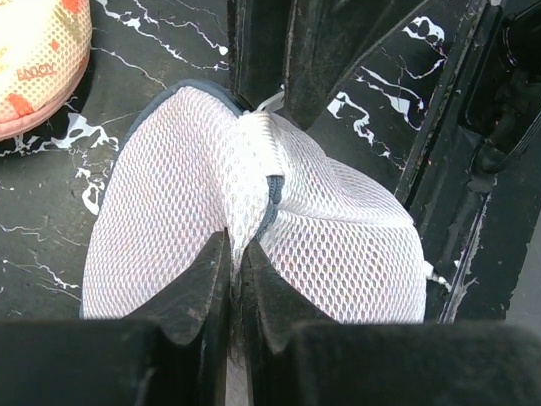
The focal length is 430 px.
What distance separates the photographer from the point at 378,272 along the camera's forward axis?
0.188 m

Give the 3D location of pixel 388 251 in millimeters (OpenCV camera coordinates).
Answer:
(52, 21, 197)

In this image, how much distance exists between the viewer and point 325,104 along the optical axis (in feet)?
0.447

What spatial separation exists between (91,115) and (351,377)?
0.994ft

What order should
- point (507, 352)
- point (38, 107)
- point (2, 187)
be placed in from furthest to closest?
point (2, 187)
point (38, 107)
point (507, 352)

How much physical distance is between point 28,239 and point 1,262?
2.2cm

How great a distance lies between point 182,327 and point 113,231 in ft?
0.453

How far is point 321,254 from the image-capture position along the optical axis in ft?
0.564

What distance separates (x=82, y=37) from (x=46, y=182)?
98mm

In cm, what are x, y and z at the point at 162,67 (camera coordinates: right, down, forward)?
(-8.0, -10.0, 31.3)

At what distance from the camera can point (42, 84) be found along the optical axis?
244mm

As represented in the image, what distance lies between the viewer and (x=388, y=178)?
358 mm

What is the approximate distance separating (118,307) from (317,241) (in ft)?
0.289

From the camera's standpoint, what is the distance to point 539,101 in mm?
402

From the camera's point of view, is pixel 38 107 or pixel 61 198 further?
pixel 61 198

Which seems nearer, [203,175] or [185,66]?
[203,175]

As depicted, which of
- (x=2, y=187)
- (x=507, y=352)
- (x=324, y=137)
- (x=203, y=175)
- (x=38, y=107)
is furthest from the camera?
(x=324, y=137)

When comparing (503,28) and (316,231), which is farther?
(503,28)

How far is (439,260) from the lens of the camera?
1.200ft

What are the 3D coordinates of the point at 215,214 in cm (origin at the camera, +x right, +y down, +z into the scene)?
(-2.0, 0.4, 15.4)

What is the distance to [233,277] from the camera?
12.8 centimetres

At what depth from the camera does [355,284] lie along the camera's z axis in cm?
17.9

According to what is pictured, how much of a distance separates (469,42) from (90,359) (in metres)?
0.440
